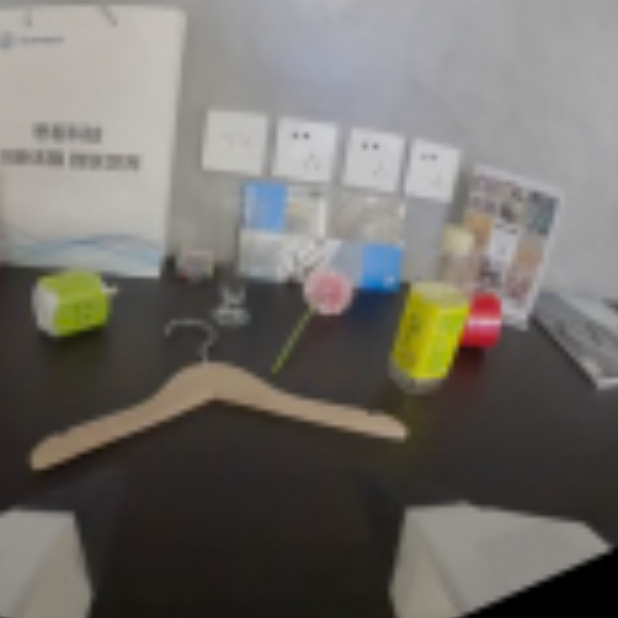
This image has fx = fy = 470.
1. Which is the far one, the spot at 322,535 or the spot at 301,215?
the spot at 301,215
2. Can you tell how far the yellow bottle at 428,327 is from the camera? (Unit: centimetres) Roughly is fine.
44 centimeters
3. How far off is the spot at 514,572 from whoever took this picture? (Unit: centimetres) Roughly is fine.
8 centimeters
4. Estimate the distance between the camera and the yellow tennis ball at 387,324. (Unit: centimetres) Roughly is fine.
not in view
5. camera to the booklet at 604,338 distance pls
(Unit: centimetres) Roughly is fine.
66 centimeters
